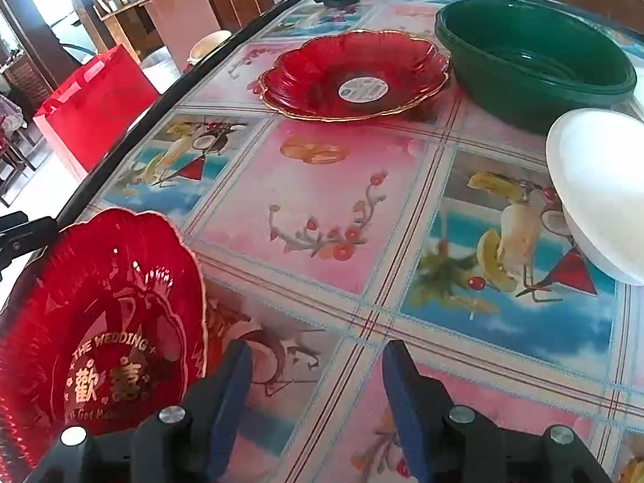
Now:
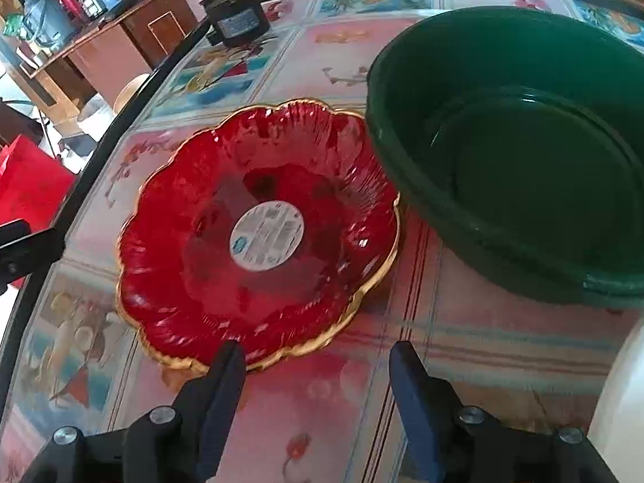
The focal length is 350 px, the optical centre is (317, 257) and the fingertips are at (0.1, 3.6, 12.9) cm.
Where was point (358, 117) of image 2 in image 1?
[428, 41]
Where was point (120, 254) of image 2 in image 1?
[253, 92]
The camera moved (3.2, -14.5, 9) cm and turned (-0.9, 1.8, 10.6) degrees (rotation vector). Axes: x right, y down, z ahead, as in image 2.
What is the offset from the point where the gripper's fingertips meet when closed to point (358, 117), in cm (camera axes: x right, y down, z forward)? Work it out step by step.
Match in image 1: (428, 41)
Lens distortion: too large to triangulate
Depth by eye ≈ 17.7 cm
Right of the camera ≈ 2.2 cm
Down from the camera ≈ -7.6 cm
Offset = (right, down, depth) - fingertips = (2.2, -7.6, 17.7) - (0.1, 3.6, 12.9) = (2.1, -11.2, 4.8) cm
Between the fingers? no
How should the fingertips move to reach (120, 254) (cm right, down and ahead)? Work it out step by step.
Match in image 1: (253, 92)
Lens distortion: too large to triangulate
Depth by eye ≈ 17.6 cm
Right of the camera ≈ -11.2 cm
Down from the camera ≈ -0.2 cm
Offset = (right, down, depth) - fingertips = (-11.2, -0.2, 17.6) - (0.1, 3.6, 12.9) = (-11.3, -3.8, 4.7) cm
Between the fingers? no
